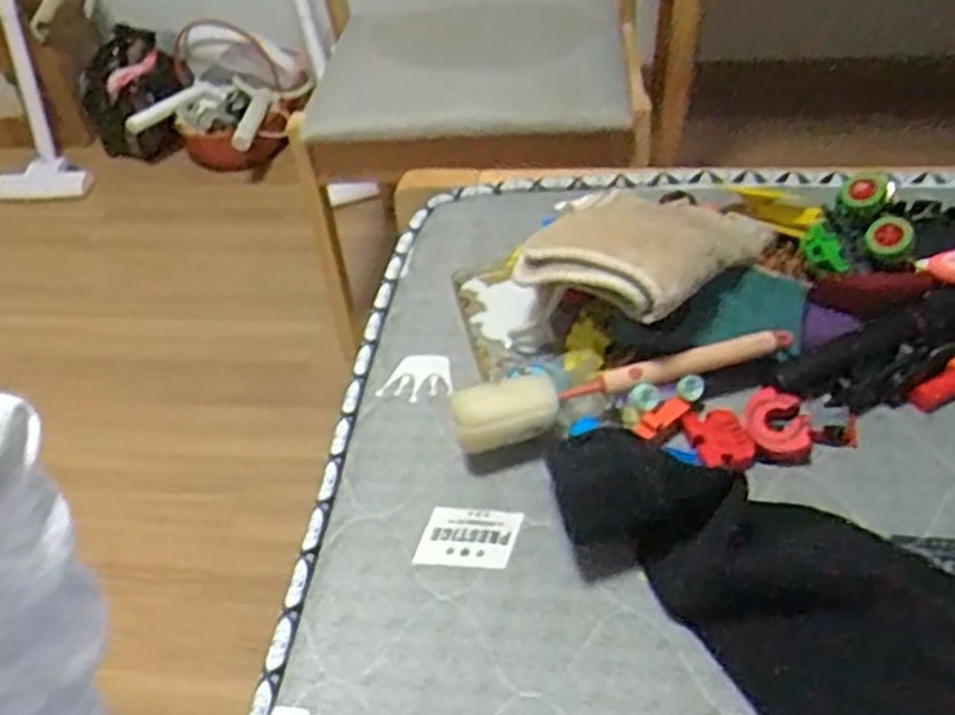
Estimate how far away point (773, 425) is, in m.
0.652
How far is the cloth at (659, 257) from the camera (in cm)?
70.2
